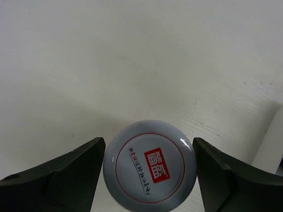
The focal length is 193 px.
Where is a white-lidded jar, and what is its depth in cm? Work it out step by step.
Location: (150, 167)
Endpoints: (103, 167), (196, 167)
Apparent size = 196 - 103 = 93 px
True size ≈ 6.1 cm
Distance from the camera = focal length × true size / apparent size = 193 × 6.1 / 93 = 12.7 cm
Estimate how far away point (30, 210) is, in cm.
6.5
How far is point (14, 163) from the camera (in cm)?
21.1
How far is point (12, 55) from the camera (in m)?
0.22
